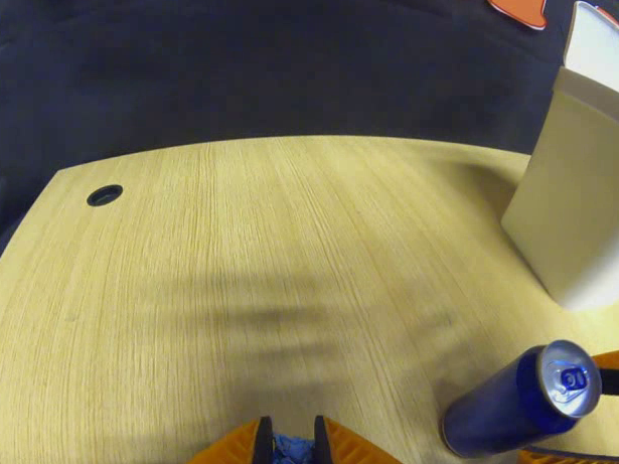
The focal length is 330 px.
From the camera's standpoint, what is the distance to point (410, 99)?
0.477 meters

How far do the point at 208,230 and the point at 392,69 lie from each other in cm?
38.4

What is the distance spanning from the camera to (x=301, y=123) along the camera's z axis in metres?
0.502

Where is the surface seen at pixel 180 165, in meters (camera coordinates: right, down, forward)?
(-0.180, -0.114, 0.427)

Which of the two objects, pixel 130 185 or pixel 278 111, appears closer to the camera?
pixel 130 185

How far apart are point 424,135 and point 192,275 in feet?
1.586

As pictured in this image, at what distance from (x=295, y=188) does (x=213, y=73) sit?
239 mm

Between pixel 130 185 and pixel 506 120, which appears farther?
pixel 506 120

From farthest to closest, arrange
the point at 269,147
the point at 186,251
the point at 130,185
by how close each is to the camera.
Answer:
the point at 269,147 → the point at 130,185 → the point at 186,251

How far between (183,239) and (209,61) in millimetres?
301

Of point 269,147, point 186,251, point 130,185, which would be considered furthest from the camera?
point 269,147

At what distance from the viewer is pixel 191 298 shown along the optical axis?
25.3 cm

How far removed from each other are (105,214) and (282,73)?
329 millimetres

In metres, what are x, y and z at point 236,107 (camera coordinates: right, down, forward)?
(-0.107, -0.223, 0.456)

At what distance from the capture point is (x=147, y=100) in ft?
1.325

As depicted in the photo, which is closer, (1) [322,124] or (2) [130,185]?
(2) [130,185]

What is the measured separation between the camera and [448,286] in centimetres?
28.6

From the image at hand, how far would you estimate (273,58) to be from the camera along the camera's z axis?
1.329 ft

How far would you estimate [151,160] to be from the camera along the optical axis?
440 mm

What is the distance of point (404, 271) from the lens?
297 millimetres

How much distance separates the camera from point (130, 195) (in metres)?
0.367

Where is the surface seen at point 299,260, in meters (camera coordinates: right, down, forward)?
(-0.009, 0.029, 0.296)

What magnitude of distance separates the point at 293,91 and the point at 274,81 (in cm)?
3.5
